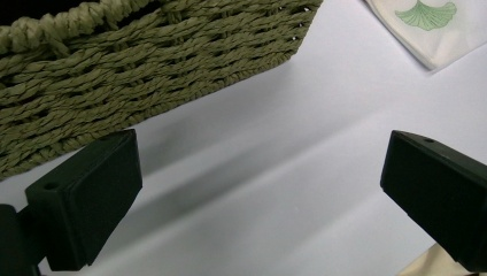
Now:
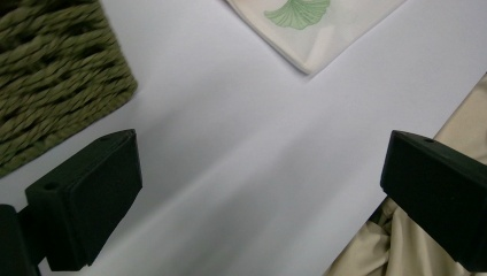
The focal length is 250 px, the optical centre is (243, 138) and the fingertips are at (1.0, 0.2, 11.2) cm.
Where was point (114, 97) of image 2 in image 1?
[281, 55]
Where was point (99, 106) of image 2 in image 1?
[271, 59]
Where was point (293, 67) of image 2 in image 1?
[418, 61]
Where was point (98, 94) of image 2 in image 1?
[276, 49]
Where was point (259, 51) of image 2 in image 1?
[389, 42]
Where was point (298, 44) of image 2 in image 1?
[425, 42]
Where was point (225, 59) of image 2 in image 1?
[360, 44]
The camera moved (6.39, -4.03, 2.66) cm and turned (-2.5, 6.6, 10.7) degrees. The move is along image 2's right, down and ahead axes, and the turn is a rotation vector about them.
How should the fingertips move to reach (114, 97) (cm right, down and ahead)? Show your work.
Match in image 1: (281, 55)
Lens distortion: small
Corrected for the turn = (281, 55) rotated by (2.5, -6.6, -10.7) degrees = (235, 40)
Shift in x = 235 − 114 = 121 px
Pixels from centre = 235 − 243 = -8 px
Depth = (focal length × move right − pixels from centre × move ahead) ÷ shift = (250 × 6.39 − (-8) × 2.66) ÷ 121 = (1597.5 − (-21.28)) ÷ 121 = 1618.78 ÷ 121 = 13.4 cm
Right of the camera = (x − centre x) × depth ÷ focal length = (114 − 243) × 13.4 ÷ 250 = -6.9 cm
Down from the camera = (y − centre y) × depth ÷ focal length = (97 − 138) × 13.4 ÷ 250 = -2.2 cm
From the fingertips = (right, down, depth) − fingertips = (-6.9, -2.2, 13.4) − (1.0, 0.2, 11.2) = (-7.9, -2.4, 2.2) cm
If I closed now, would that point be between the fingertips? no
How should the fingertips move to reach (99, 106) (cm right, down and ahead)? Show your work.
Match in image 1: (271, 59)
Lens distortion: small
Corrected for the turn = (271, 59) rotated by (2.5, -6.6, -10.7) degrees = (226, 46)
Shift in x = 226 − 99 = 127 px
Pixels from centre = 226 − 243 = -17 px
Depth = (focal length × move right − pixels from centre × move ahead) ÷ shift = (250 × 6.39 − (-17) × 2.66) ÷ 127 = (1597.5 − (-45.22)) ÷ 127 = 1642.72 ÷ 127 = 12.9 cm
Right of the camera = (x − centre x) × depth ÷ focal length = (99 − 243) × 12.9 ÷ 250 = -7.4 cm
Down from the camera = (y − centre y) × depth ÷ focal length = (106 − 138) × 12.9 ÷ 250 = -1.7 cm
From the fingertips = (right, down, depth) − fingertips = (-7.4, -1.7, 12.9) − (1.0, 0.2, 11.2) = (-8.4, -1.9, 1.7) cm
If I closed now, would that point be between the fingertips? no
